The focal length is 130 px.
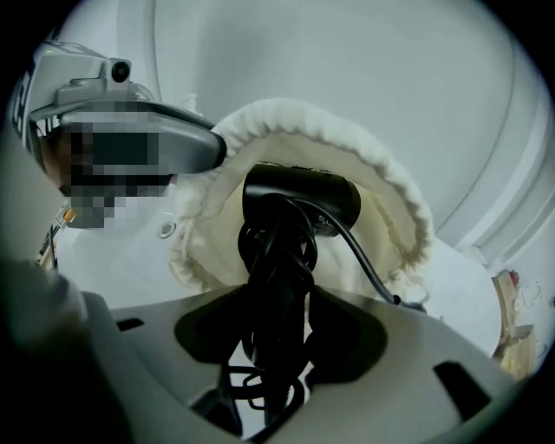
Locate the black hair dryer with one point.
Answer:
(298,204)

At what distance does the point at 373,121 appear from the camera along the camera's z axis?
0.996 feet

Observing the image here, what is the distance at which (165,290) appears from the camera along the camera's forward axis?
21.4 centimetres

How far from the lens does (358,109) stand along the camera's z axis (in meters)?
0.292

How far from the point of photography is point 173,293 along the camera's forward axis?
0.214 m

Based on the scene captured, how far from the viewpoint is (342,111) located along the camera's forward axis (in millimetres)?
309

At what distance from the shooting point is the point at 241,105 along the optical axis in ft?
1.114

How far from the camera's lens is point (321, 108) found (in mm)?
317
